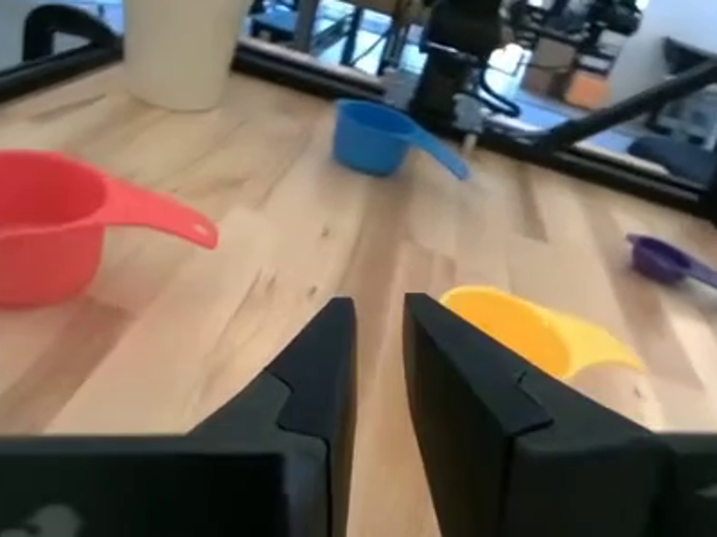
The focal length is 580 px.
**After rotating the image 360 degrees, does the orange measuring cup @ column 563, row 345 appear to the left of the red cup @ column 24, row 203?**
No.

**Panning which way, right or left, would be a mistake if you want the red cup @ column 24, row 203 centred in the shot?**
Right.

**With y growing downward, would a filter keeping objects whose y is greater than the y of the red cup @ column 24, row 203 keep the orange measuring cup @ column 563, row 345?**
Yes.

